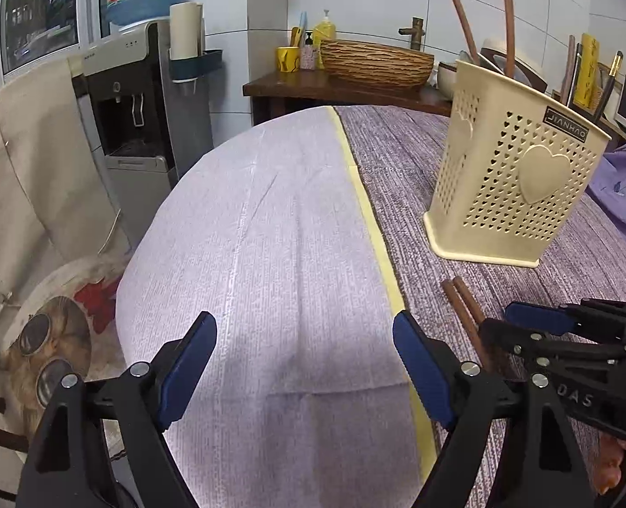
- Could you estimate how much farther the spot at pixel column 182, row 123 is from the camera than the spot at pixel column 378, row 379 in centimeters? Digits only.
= 55
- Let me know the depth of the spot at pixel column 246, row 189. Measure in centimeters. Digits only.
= 27
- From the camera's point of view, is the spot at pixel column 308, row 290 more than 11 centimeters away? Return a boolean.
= true
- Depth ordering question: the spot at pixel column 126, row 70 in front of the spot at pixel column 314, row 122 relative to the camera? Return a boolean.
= false
